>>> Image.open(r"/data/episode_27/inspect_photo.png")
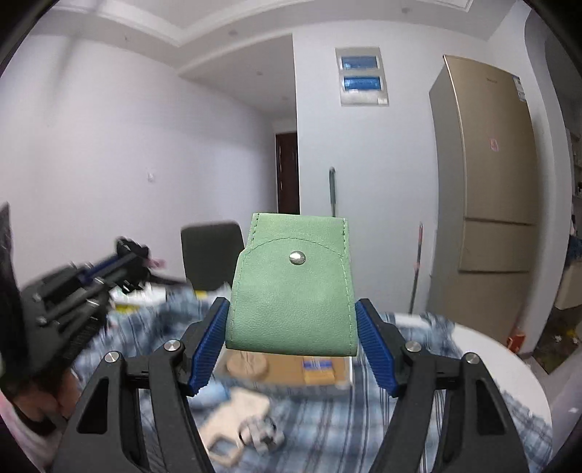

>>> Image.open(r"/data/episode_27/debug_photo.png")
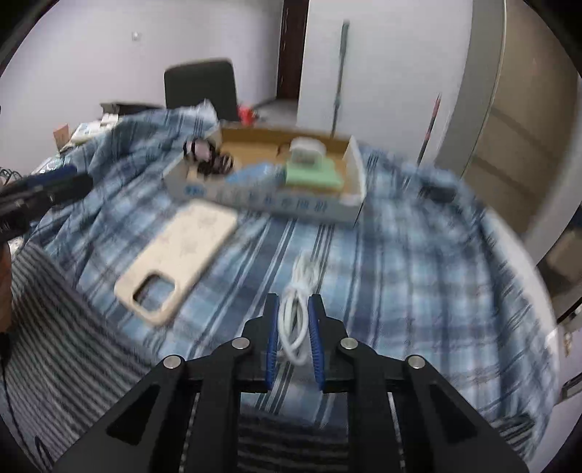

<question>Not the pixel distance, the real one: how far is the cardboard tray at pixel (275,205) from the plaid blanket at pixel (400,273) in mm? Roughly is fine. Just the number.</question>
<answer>151</answer>
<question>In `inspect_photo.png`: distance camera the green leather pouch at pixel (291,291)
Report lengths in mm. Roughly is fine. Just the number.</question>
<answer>120</answer>
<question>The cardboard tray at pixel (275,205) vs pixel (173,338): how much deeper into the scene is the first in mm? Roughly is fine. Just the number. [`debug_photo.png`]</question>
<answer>92</answer>
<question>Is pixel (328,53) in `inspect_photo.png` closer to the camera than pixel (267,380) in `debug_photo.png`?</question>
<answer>no</answer>
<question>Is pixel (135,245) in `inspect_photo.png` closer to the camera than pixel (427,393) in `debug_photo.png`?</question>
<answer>no</answer>
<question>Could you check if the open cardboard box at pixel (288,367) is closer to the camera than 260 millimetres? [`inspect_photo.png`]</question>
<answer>no</answer>
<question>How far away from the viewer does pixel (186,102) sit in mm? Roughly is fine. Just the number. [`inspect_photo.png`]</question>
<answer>1856</answer>
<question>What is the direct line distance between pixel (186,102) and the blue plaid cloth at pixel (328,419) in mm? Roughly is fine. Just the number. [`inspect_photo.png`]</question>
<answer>2652</answer>
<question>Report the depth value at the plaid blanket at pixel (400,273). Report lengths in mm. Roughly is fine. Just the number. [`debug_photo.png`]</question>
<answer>209</answer>
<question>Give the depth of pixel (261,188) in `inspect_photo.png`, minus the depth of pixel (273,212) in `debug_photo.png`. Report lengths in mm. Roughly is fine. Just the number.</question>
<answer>3475</answer>
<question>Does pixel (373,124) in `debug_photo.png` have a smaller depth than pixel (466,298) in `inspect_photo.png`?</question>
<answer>no</answer>
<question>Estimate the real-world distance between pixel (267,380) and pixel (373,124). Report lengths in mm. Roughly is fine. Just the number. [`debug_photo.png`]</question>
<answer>1436</answer>
